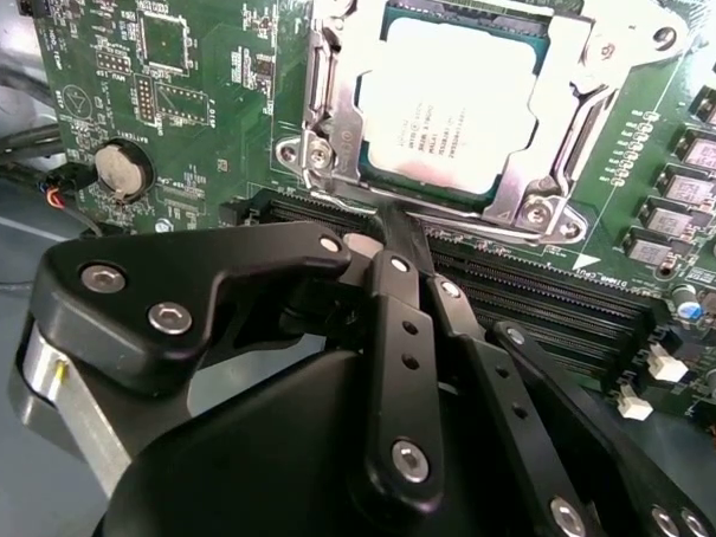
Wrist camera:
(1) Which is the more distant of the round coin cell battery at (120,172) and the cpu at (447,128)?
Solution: The round coin cell battery
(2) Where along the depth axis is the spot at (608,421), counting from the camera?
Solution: 10.2 centimeters
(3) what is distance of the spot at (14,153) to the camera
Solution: 20.5 centimeters
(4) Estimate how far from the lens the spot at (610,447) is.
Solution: 9.3 centimeters
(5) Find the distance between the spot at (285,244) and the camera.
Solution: 10.6 centimeters
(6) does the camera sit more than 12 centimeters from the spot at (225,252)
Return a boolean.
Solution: False
